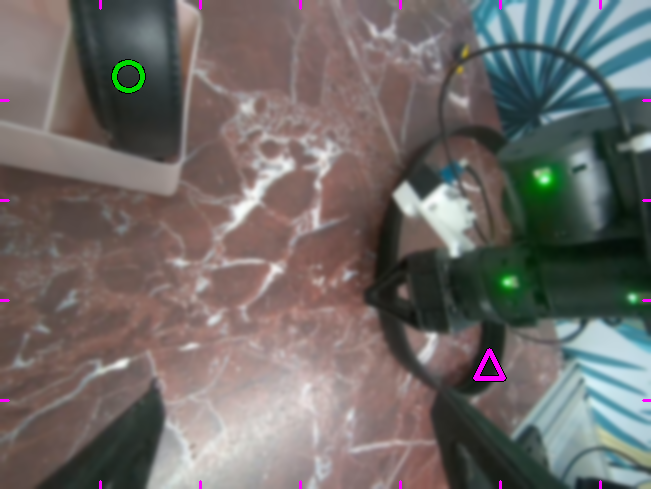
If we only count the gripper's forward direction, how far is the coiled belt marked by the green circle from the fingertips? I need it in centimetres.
7.7 centimeters.
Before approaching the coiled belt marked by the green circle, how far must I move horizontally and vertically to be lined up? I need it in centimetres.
Left 7.5 centimeters, up 9.5 centimeters.
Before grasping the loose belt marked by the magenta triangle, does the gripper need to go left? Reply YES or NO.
NO.
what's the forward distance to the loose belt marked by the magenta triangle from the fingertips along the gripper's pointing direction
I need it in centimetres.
22.5 centimeters.
